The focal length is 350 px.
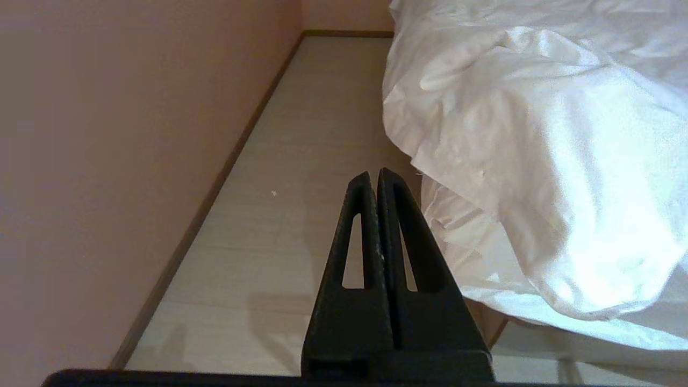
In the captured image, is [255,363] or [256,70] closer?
[255,363]

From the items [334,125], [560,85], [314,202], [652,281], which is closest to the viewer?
[652,281]

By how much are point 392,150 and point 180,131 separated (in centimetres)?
76.9

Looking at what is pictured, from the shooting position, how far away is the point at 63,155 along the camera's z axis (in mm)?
636

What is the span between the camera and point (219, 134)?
124.3cm

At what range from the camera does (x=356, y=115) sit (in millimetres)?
1581

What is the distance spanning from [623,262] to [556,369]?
65.8 centimetres

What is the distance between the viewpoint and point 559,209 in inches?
12.01

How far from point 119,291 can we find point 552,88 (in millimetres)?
922

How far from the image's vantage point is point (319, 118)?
5.155ft

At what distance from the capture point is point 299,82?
1.820 meters

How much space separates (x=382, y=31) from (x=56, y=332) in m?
2.321

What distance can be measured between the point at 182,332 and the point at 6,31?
2.279 feet

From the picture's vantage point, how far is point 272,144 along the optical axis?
1.439 metres

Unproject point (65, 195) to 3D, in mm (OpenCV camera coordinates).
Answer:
(-524, -8, 646)

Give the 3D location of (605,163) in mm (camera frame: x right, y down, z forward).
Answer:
(235, -32, 314)

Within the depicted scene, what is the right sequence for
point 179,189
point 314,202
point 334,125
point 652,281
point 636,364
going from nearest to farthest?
1. point 652,281
2. point 636,364
3. point 179,189
4. point 314,202
5. point 334,125

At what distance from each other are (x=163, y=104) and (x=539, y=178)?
0.920 m

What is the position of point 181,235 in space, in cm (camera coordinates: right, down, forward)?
(-49.0, 10.7, 103.7)

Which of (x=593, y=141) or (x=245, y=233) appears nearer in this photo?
(x=593, y=141)

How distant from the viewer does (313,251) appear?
105.0 cm

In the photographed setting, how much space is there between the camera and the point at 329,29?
7.705ft

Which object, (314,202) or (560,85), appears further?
(314,202)
